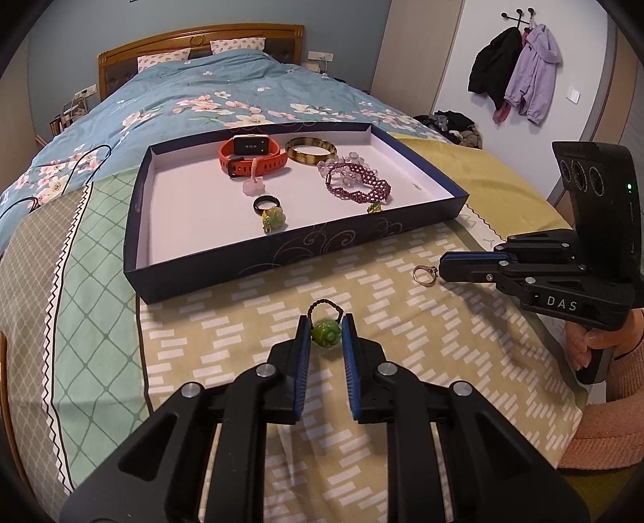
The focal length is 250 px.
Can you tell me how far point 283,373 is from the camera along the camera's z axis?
8.1 centimetres

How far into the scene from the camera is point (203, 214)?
7.30 inches

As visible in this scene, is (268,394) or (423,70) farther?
(423,70)

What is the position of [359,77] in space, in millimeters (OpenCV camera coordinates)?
(368, -1929, 2098)

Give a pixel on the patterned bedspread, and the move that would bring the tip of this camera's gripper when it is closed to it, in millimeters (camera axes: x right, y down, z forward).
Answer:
(242,306), offset (-49, -7, 9)

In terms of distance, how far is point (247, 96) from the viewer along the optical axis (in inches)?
28.76

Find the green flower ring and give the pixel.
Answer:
(326, 333)

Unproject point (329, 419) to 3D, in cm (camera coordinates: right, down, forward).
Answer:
(0.2, 8.0, 10.5)

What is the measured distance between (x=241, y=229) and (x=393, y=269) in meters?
0.118

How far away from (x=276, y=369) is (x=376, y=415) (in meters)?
0.038

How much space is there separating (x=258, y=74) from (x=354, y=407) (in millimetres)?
1736

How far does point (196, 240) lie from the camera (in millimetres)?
166

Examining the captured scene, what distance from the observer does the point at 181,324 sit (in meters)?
0.124

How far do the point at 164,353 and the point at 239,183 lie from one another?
0.545ft

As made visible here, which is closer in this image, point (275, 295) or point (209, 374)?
point (209, 374)

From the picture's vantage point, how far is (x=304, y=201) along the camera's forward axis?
214 millimetres

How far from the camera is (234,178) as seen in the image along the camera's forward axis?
224mm

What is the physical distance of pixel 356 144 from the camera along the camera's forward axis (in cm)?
32.6

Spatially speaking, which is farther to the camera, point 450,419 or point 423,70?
point 423,70
